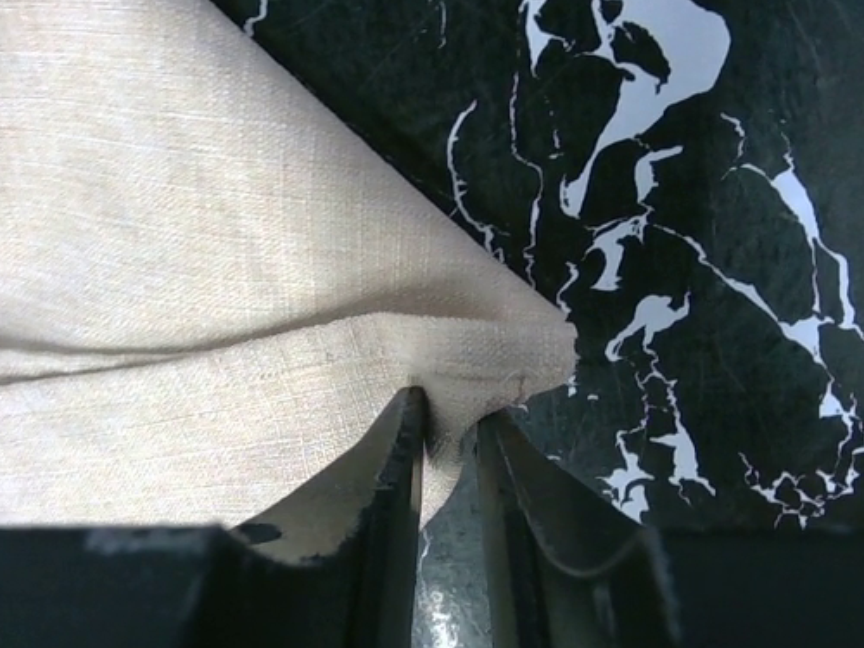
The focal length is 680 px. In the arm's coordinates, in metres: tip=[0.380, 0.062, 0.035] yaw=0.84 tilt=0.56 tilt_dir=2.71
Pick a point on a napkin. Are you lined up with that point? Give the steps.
Napkin: at (152, 215)
Going straight down, the gripper lands at: (448, 404)
Gap right in the image ≈ -0.069 m
Gap up in the image ≈ 0.041 m
Image right, in the arm's axes = (cos(yaw), sin(yaw)) = (cos(0.84), sin(0.84)) = (0.667, 0.745)
Image up, in the arm's axes = (-sin(yaw), cos(yaw)) = (-0.745, 0.667)
Move = gap right * image right + gap up * image up = -0.069 * (0.667, 0.745) + 0.041 * (-0.745, 0.667) = (-0.077, -0.024) m
New position = tip + move = (0.380, 0.062) + (-0.077, -0.024) = (0.303, 0.038) m
Distance to move = sqrt((-0.077)^2 + (-0.024)^2) = 0.081 m
Lined up (within 0.02 m)? 0.081 >= 0.02, so no
